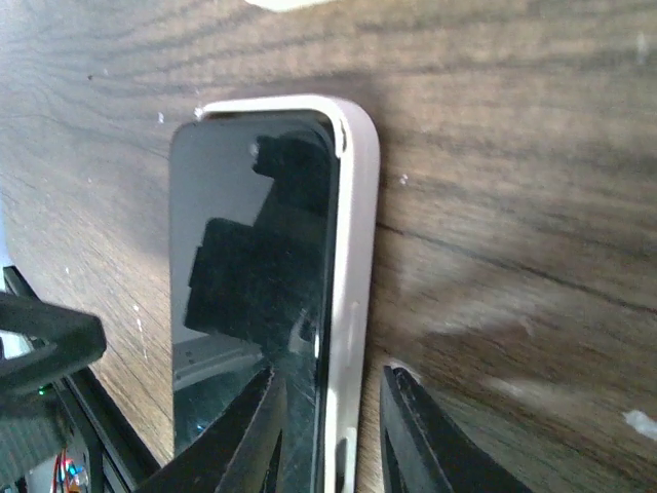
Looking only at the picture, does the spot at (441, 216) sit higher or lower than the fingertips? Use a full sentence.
In the picture, the spot at (441, 216) appears higher than the fingertips.
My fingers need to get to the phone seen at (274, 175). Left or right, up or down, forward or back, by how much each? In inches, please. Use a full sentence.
Measured from the fingertips in the gripper frame, the phone seen at (274, 175) lies 0.6 inches left, 1.8 inches up and 1.1 inches forward.
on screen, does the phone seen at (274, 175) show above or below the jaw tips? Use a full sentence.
The phone seen at (274, 175) appears above the jaw tips in the image.
